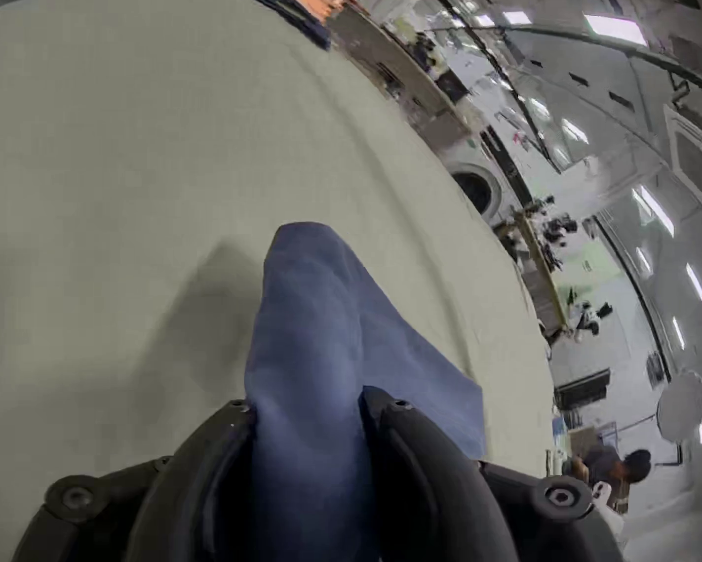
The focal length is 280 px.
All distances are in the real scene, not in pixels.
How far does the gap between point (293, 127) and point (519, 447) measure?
0.657 m

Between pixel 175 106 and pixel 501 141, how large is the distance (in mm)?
1493

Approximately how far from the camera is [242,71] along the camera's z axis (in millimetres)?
224

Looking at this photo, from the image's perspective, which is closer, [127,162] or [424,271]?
[127,162]

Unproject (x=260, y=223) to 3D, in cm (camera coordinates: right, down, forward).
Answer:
(-5.9, -3.7, 17.4)

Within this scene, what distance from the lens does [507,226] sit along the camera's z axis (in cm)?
163.9

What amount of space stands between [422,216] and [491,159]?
1.168 meters

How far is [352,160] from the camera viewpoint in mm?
316

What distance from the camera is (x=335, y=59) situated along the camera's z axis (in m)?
0.560

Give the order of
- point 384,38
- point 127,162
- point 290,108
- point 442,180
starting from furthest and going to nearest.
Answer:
point 384,38 > point 442,180 > point 290,108 > point 127,162

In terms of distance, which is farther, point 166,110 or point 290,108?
point 290,108

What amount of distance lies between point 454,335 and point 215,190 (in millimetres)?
308

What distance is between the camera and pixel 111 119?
0.107 metres

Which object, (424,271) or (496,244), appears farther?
(496,244)

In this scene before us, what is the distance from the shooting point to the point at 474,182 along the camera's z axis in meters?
1.417

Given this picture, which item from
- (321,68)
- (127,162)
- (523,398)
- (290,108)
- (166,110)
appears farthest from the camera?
(523,398)

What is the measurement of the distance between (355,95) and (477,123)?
42.54 inches

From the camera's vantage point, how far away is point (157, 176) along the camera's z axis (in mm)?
126

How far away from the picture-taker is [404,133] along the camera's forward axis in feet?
2.175

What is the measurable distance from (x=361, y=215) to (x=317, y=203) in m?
0.056

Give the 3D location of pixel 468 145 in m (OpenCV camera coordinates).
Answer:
(0.609, -0.663, 1.241)

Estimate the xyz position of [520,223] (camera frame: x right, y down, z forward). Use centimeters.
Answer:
(106.6, -34.0, 154.5)

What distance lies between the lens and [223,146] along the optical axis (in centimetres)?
17.0
